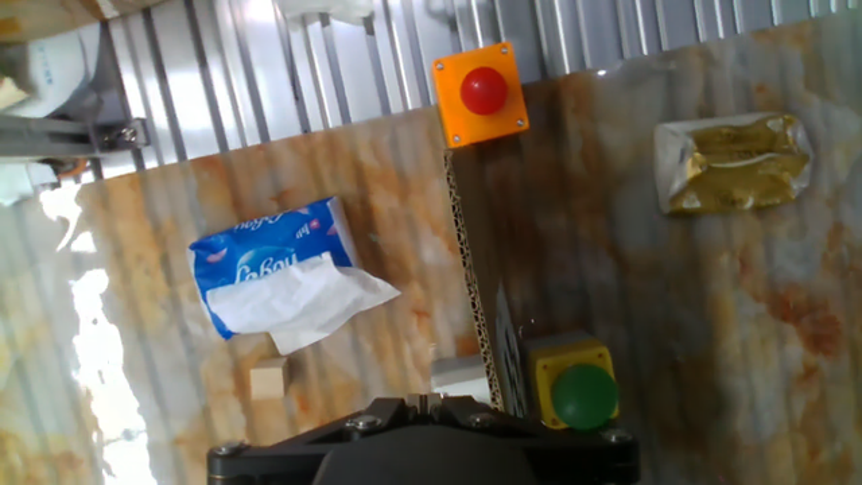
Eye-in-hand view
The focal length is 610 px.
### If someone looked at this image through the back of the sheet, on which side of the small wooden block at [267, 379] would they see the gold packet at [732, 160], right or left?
Left

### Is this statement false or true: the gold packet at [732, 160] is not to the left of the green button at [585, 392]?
True

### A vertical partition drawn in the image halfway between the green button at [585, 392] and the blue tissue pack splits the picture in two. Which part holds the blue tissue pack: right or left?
Left

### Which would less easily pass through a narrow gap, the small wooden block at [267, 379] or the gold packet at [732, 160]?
The gold packet

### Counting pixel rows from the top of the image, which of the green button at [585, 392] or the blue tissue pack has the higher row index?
The green button

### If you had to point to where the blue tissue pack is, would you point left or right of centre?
Left

